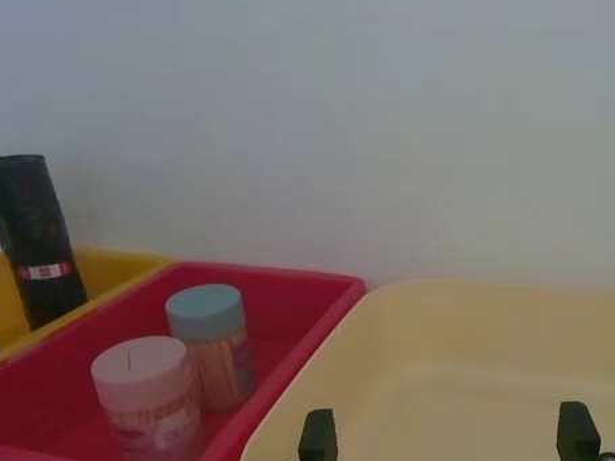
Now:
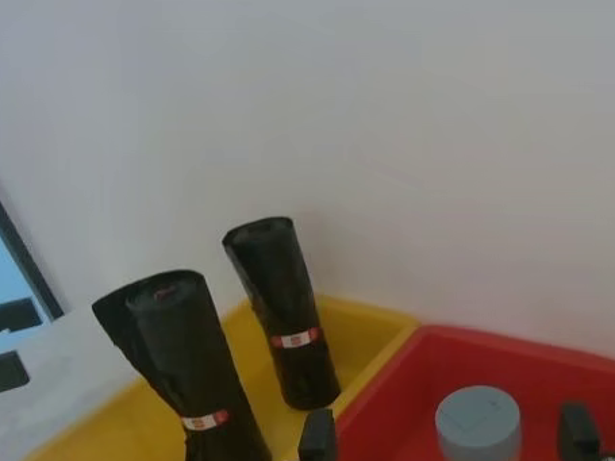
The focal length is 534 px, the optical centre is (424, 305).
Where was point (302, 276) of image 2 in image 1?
[52, 208]
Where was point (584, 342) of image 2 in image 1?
[311, 265]
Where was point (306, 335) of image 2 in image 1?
[56, 268]
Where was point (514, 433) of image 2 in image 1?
[233, 309]
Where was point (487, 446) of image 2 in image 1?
[206, 316]
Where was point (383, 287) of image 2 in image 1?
[141, 232]
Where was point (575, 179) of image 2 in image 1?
[288, 121]
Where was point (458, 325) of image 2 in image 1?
[210, 262]
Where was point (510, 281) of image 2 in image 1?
[249, 215]
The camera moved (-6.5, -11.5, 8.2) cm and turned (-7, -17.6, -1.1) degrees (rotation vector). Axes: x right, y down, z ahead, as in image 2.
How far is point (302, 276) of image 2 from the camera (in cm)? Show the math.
Match in image 1: (52, 208)
Lens distortion: small
Without the rotation = (52, 208) rotated by (7, 17.6, 1.1) degrees = (254, 153)
Disparity in y = 153 - 276 = -123 px
Pixels from centre = 153 - 305 = -152 px
Depth = (focal length · move down - pixels from centre · move ahead) / disparity = (534 · (-11.5) - (-152) · 8.2) / (-123) = (-6141 - (-1246.4)) / (-123) = -4894.6 / (-123) = 39.8 cm
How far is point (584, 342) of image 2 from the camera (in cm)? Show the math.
Match in image 1: (311, 265)
Lens distortion: small
Without the rotation = (311, 265) rotated by (7, 17.6, 1.1) degrees = (478, 199)
Disparity in y = 199 - 342 = -143 px
Pixels from centre = 199 - 305 = -106 px
Depth = (focal length · move down - pixels from centre · move ahead) / disparity = (534 · (-11.5) - (-106) · 8.2) / (-143) = (-6141 - (-869.2)) / (-143) = -5271.8 / (-143) = 36.9 cm
